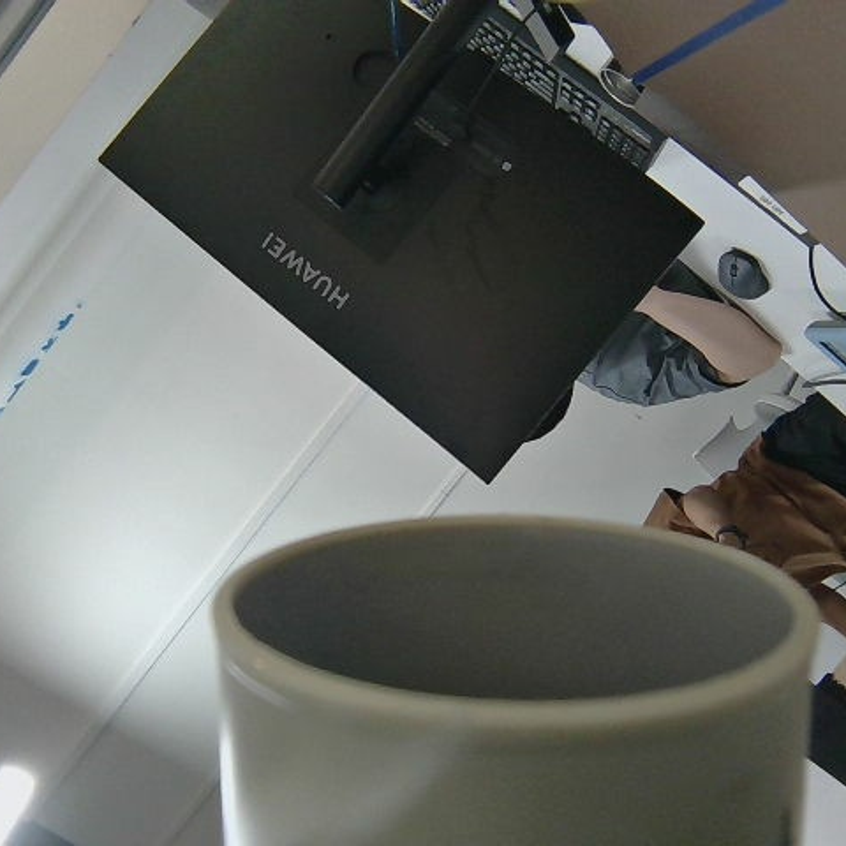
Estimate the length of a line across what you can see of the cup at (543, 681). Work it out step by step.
Actual size ≈ 7.8 cm
Opposite edges: (222, 681), (808, 681)
Size in the image = 808 − 222 = 586 px
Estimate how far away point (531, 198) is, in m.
0.820
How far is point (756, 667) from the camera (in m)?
0.103
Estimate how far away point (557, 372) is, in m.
0.808
